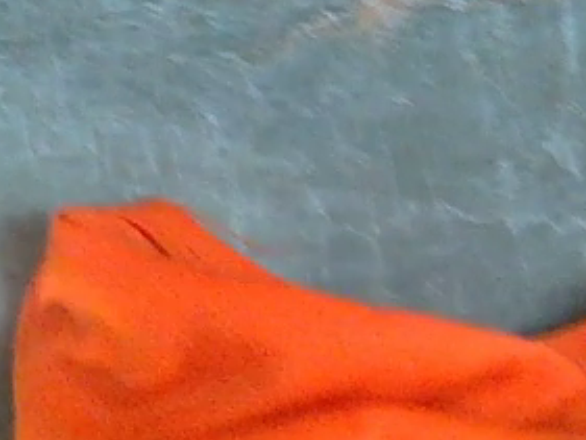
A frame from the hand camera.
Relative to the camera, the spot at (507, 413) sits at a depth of 163 millimetres.
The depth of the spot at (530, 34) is 216 millimetres.
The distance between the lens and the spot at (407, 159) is 192 millimetres.
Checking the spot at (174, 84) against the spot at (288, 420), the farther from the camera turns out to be the spot at (174, 84).
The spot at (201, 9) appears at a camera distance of 165 millimetres.
